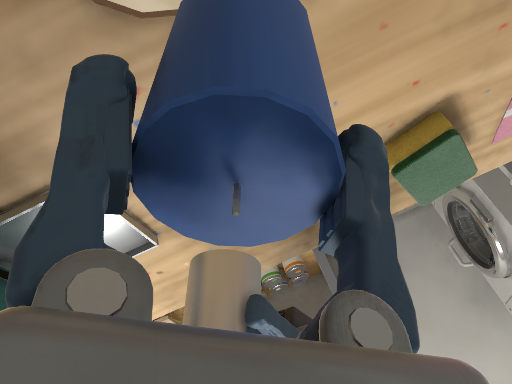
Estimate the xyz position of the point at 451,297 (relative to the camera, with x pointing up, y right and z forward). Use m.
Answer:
(-0.573, 1.061, 2.120)

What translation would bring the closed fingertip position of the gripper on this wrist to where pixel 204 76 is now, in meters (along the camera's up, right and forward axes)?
(0.004, -0.006, -0.035)

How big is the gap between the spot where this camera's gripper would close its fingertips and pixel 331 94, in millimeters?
191

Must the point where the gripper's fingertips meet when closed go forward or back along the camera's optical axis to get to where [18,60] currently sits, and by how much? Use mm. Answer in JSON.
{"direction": "forward", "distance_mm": 86}

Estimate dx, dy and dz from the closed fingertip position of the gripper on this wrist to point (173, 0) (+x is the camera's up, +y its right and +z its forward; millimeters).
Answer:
(73, -35, 72)

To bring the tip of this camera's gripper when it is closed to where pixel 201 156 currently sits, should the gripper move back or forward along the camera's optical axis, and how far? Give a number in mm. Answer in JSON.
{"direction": "back", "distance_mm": 27}

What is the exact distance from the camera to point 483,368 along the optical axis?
1916mm

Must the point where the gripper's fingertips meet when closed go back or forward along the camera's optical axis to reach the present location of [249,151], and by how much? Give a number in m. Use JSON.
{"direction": "back", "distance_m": 0.028}

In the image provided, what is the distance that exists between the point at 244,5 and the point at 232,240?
0.227ft

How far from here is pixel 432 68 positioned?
0.30m

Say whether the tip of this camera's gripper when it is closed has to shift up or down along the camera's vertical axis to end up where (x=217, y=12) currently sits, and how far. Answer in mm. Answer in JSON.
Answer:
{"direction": "up", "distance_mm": 30}

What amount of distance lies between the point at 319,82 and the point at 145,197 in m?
0.06

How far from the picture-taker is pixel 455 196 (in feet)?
5.76

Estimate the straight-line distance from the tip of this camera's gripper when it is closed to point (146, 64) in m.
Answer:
0.14

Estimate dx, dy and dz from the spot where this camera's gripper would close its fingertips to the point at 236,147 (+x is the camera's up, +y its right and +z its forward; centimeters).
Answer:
(-1.1, 0.1, -2.9)

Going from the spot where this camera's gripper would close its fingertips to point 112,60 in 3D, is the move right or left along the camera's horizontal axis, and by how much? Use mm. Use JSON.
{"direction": "left", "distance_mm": 31}

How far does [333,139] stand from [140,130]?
4.4 cm

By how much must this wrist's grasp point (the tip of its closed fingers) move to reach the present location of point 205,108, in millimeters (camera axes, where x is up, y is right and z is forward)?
(-3, -5, -37)

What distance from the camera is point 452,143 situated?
0.34 metres

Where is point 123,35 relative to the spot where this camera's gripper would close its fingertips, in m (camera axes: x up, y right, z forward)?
(0.064, -0.067, 0.092)
